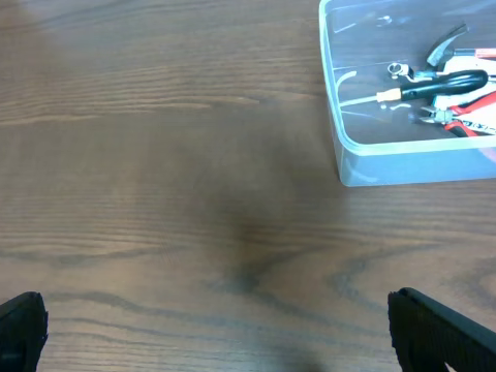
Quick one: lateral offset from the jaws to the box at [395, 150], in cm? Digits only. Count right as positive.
+12.6
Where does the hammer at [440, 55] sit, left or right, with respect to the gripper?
right
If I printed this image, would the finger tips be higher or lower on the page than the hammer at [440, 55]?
lower
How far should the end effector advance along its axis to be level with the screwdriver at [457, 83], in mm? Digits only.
271
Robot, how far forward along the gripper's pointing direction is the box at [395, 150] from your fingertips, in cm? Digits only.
16.9
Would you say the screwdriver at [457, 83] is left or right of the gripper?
right
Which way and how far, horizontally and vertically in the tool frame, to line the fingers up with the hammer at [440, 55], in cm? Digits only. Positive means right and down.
+22.4, -4.2
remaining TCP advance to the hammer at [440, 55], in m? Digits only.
0.308
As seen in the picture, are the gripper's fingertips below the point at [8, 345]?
no
